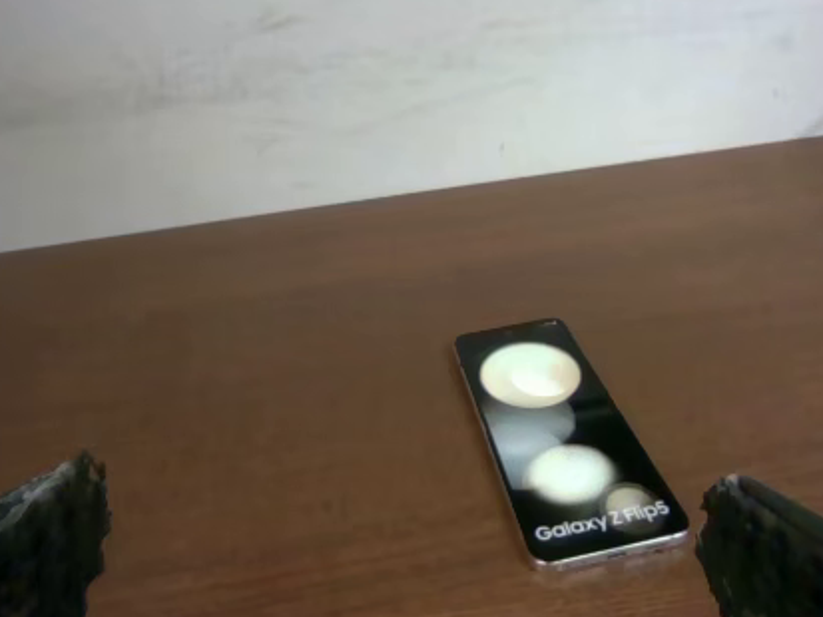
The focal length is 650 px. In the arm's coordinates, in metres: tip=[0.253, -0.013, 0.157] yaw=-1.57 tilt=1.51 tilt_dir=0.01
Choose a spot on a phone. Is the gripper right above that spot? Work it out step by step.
Phone: pixel (596, 506)
Where the gripper would land: below the picture
Offset right in the picture ≈ 0.060 m
Offset up in the picture ≈ 0.134 m
Picture right, in the arm's axes = (cos(yaw), sin(yaw)) = (cos(-1.57), sin(-1.57)) = (0.001, -1.000)
Picture up, in the arm's axes = (-sin(yaw), cos(yaw)) = (1.000, 0.001)
Move = offset right · picture right + offset up · picture up = 0.060 · (0.001, -1.000) + 0.134 · (1.000, 0.001) = (0.134, -0.060) m
Goal = tip + move = (0.253, -0.013) + (0.134, -0.060) = (0.387, -0.073) m
Length of the move = √(0.134² + (-0.060)²) = 0.147 m
Lined up (within 0.02 m)? 0.147 ≥ 0.02, so no
